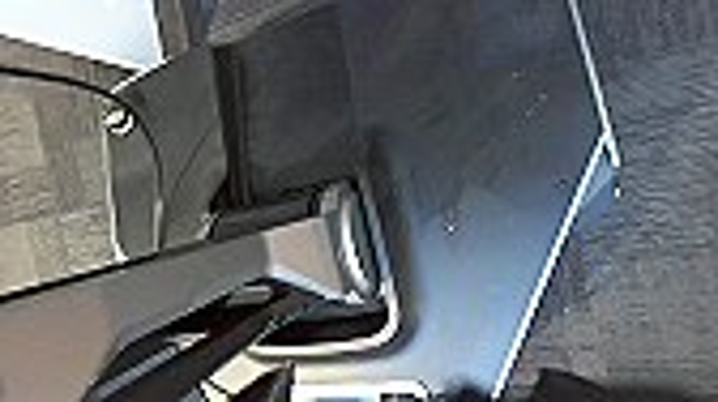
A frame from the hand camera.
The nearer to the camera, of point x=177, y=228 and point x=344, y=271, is point x=344, y=271.
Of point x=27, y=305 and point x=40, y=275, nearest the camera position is point x=27, y=305.
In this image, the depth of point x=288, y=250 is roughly 29 cm.
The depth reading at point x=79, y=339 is 14 cm.
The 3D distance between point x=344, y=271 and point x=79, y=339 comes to 22 cm.
